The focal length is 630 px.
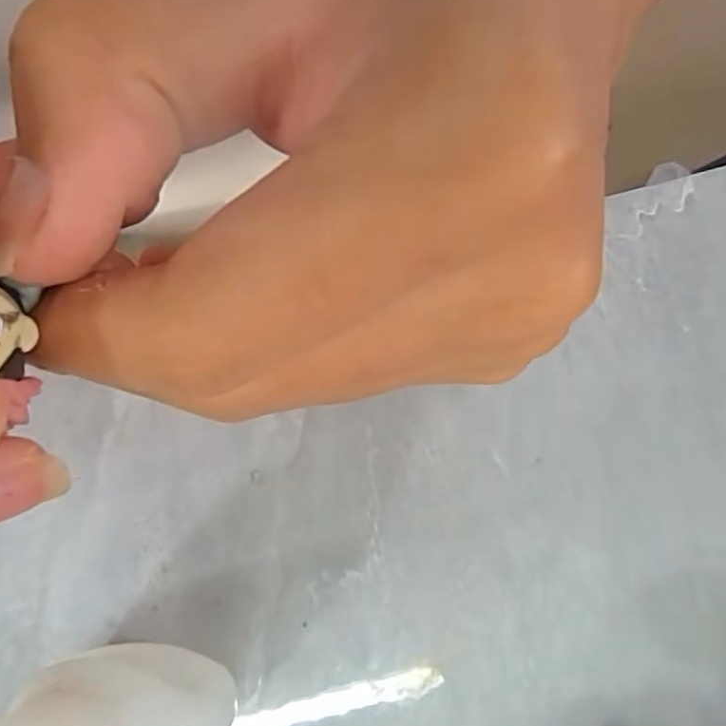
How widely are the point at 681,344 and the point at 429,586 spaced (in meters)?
0.083

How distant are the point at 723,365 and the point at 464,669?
0.093 meters

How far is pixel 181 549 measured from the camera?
0.464ft

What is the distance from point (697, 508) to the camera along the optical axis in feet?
0.475

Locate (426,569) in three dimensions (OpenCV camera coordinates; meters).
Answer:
(0.014, 0.046, 0.141)

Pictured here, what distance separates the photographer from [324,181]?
2.49 inches

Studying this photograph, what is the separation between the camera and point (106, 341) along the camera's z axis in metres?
0.072

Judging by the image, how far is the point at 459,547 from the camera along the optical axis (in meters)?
0.142

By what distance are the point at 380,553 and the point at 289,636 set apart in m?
0.027

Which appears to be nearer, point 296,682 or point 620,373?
point 296,682

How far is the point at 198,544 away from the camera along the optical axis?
5.58 inches

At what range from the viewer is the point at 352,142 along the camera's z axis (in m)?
0.063

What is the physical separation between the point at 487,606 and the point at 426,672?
0.019 m

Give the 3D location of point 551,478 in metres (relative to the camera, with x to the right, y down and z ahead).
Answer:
(0.043, 0.027, 0.147)

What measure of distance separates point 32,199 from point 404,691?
4.63 inches

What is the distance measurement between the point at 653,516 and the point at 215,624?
0.329ft

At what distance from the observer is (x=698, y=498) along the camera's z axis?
0.145 metres

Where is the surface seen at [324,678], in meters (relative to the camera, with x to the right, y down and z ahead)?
(-0.008, 0.068, 0.134)

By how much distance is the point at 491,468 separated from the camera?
0.483 ft
